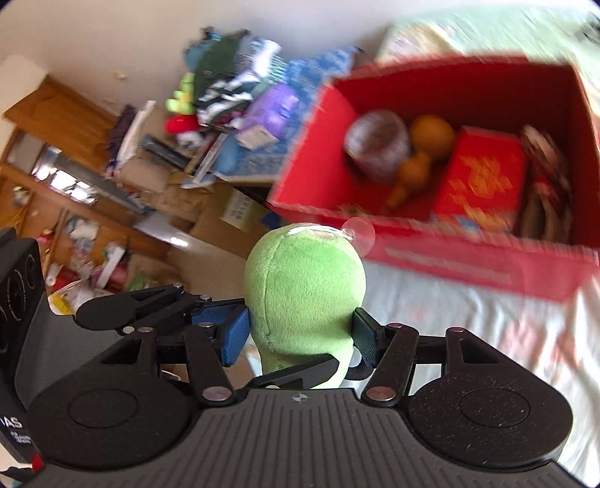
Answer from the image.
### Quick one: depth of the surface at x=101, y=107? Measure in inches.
~68.3 in

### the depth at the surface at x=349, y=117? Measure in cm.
~34.8 cm

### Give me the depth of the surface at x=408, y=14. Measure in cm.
~46.2 cm

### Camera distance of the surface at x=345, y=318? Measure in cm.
~12.7 cm

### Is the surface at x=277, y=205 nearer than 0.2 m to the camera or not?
no

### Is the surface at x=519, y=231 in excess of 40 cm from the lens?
no

